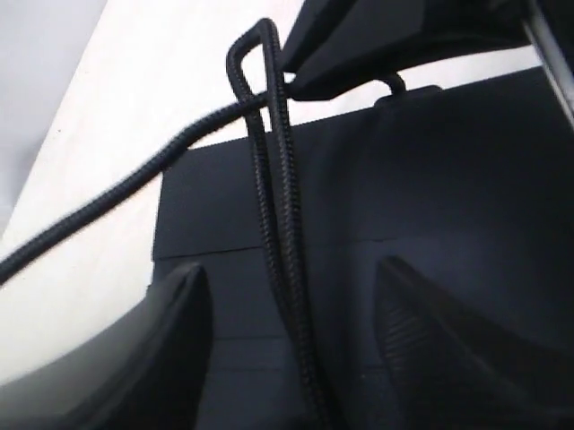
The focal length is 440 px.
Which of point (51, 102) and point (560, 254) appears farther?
point (51, 102)

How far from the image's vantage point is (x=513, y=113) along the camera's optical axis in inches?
6.33

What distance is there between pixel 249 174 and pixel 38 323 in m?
0.247

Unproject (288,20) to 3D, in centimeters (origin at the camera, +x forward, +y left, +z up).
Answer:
(32.7, -0.2, 12.9)

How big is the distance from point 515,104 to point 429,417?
0.403ft

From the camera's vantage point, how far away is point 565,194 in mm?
144

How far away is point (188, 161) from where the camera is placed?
23.3cm

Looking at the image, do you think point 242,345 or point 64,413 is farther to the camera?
point 242,345

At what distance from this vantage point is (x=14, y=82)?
401mm

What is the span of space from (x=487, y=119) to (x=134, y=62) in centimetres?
33.6

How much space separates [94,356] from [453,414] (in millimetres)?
57

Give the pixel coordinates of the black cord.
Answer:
[281, 225]

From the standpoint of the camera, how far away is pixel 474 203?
0.156 metres

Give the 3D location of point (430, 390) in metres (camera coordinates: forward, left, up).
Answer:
(0.080, -0.026, -0.035)

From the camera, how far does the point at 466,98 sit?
0.172m

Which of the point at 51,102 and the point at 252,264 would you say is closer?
the point at 252,264

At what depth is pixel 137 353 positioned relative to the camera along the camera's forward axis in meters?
0.073

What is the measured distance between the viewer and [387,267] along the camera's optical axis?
0.348ft
